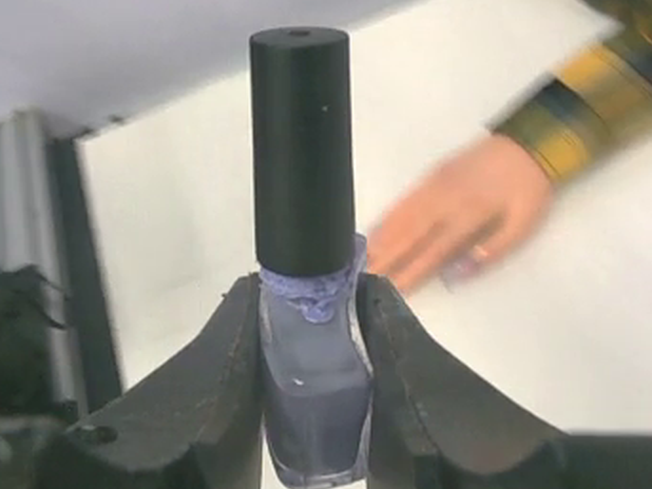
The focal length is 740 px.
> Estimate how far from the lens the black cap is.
Close to 101 mm.
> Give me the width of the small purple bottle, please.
My estimate is 16 mm.
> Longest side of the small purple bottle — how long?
I'd put the small purple bottle at 71 mm.
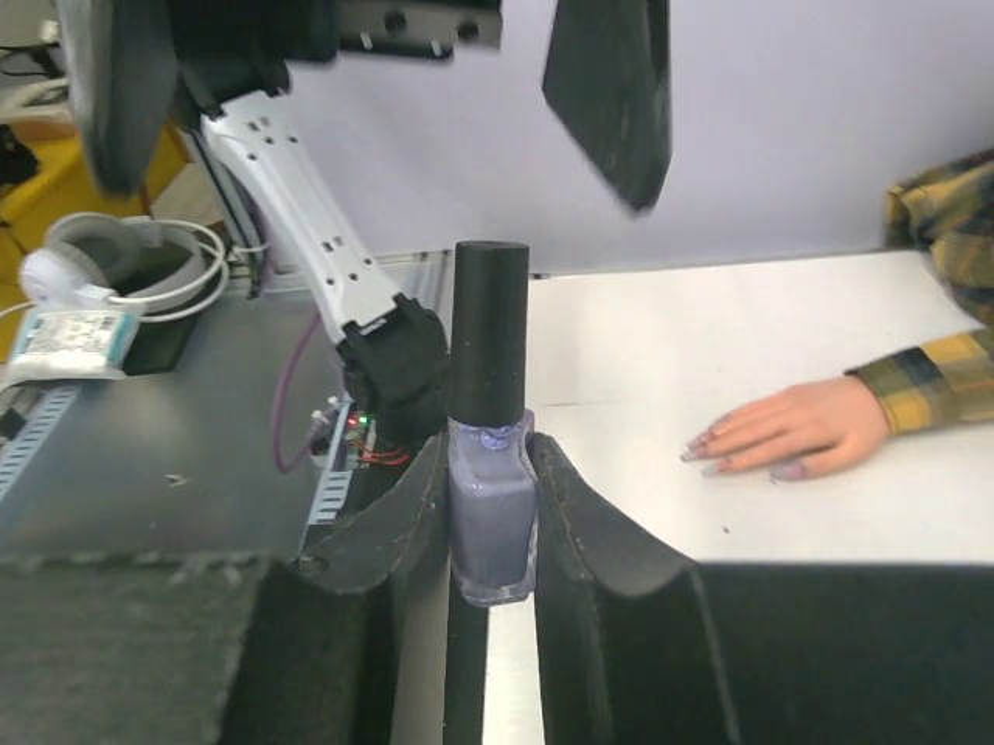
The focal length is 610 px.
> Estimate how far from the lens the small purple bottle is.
Close to 114 mm.
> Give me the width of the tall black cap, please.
My estimate is 14 mm.
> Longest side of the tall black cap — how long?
I'd put the tall black cap at 34 mm.
